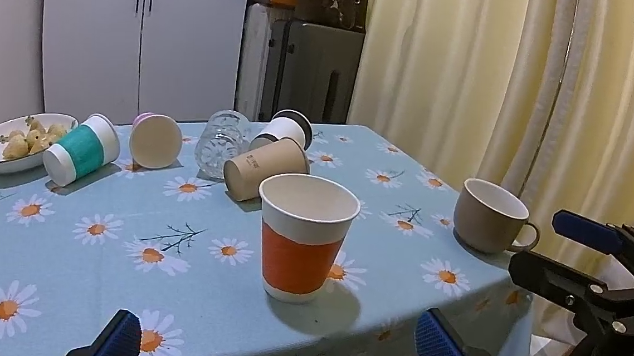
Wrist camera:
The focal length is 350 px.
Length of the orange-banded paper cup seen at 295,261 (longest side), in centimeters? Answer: around 10.5cm
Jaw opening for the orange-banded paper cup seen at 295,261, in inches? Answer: around 2.5in
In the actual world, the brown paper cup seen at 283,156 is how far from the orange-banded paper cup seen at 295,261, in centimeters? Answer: around 18.3cm
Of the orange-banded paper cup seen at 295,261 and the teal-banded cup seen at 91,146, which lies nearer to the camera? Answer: the orange-banded paper cup
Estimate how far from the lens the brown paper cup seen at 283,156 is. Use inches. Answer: around 16.0in
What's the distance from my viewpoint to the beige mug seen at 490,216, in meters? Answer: around 0.356m
